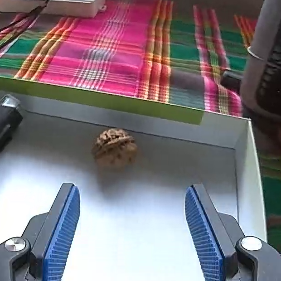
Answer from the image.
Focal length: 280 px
The photo places the brown walnut at 114,149 at a depth of 18.9cm.
The brown walnut at 114,149 has a width of 2.9cm.
